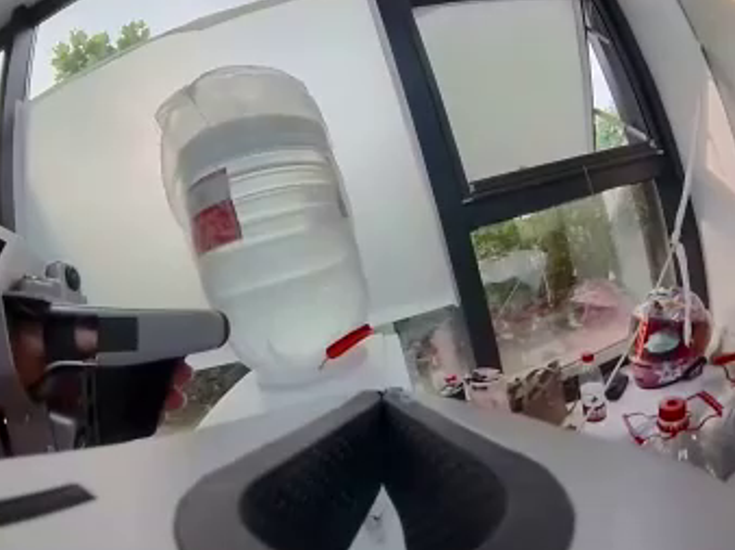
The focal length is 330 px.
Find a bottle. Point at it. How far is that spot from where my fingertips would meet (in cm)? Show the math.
Where the fingertips would meet: at (360, 385), depth: about 10.7 cm
Bottle: at (253, 225), depth: about 40.4 cm
Ahead = object depth - fingertip depth = 40.4 - 10.7 = 29.7 cm
Right of the fingertips: about -15.5 cm
Down from the fingertips: about -6.0 cm
Total distance = sqrt(ahead^2 + right^2 + down^2) = sqrt(29.7^2 + (-15.5)^2 + (-6.0)^2) = 34.0 cm
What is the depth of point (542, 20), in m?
1.10
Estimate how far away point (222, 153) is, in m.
0.41
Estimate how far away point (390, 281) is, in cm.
99.0
